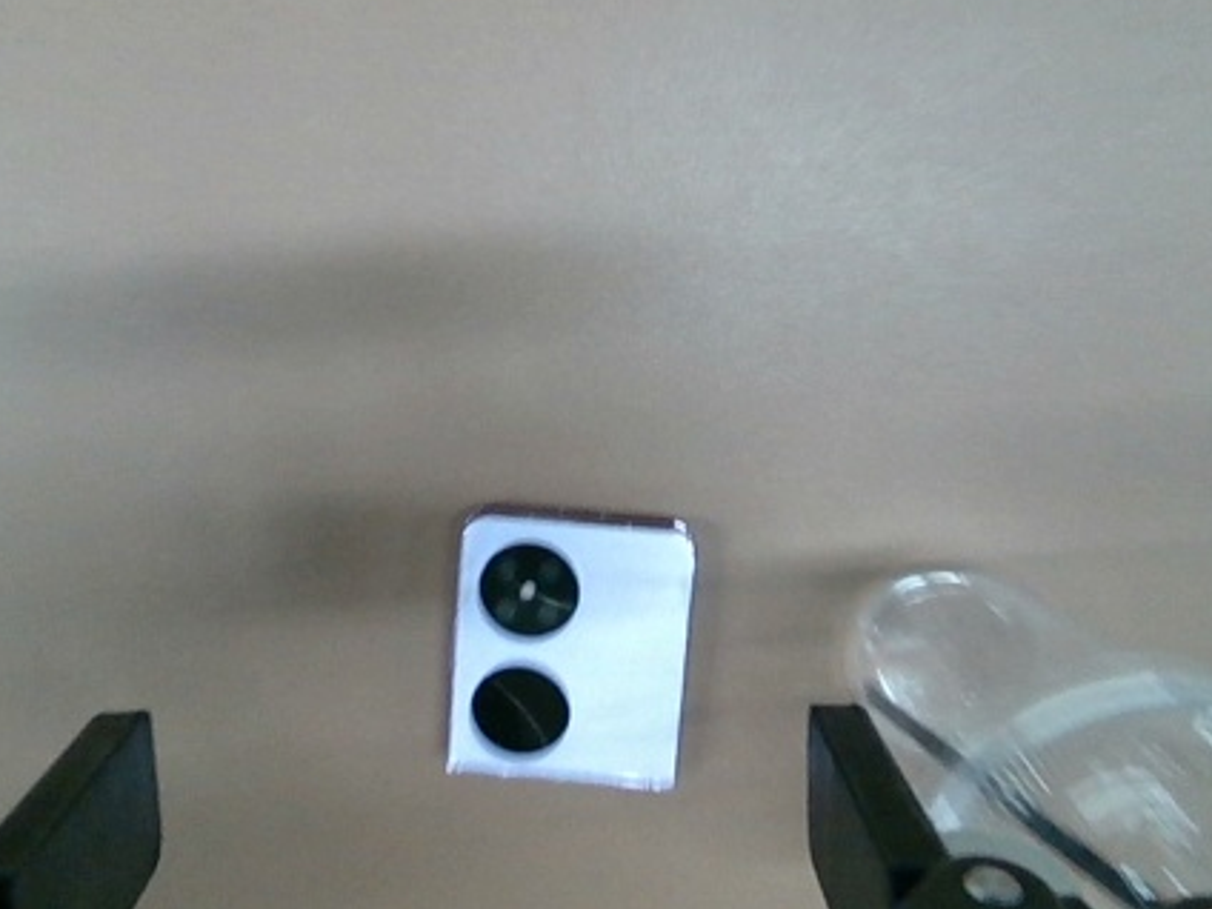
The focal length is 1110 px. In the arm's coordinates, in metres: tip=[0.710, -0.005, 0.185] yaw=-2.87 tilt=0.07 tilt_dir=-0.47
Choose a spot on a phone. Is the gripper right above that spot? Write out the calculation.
Phone: at (570, 653)
Spot straight below the gripper: (550, 466)
Error right in the image ≈ 0.006 m
Error up in the image ≈ -0.059 m
Image right, in the arm's axes = (cos(yaw), sin(yaw)) = (cos(-2.87), sin(-2.87)) = (-0.963, -0.268)
Image up, in the arm's axes = (-sin(yaw), cos(yaw)) = (0.268, -0.963)
Move = error right · image right + error up · image up = 0.006 · (-0.963, -0.268) + (-0.059) · (0.268, -0.963) = (-0.022, 0.055) m
Goal = tip + move = (0.710, -0.005) + (-0.022, 0.055) = (0.688, 0.050) m
Distance to move = √((-0.022)² + 0.055²) = 0.059 m
Lined up (within 0.02 m)? 0.059 ≥ 0.02, so no
